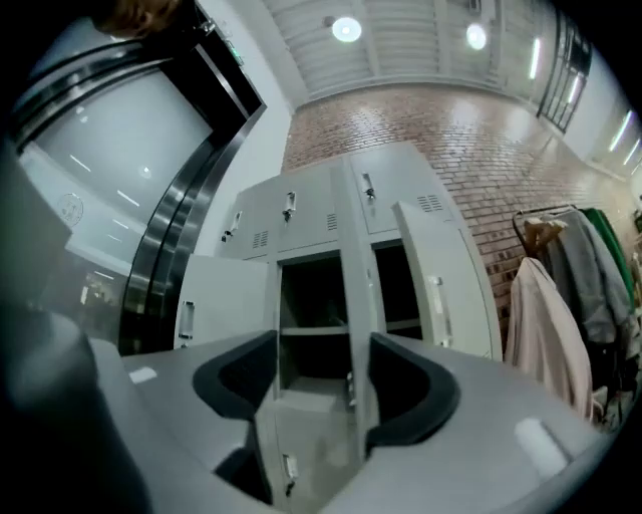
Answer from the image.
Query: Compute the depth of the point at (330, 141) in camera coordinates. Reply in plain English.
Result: Looks like 1.461 meters.
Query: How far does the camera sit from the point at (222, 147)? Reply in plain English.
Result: It's about 0.752 meters away.
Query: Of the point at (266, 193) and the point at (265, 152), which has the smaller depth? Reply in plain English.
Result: That would be the point at (266, 193).
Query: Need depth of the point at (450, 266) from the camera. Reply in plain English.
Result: That's 0.231 meters.
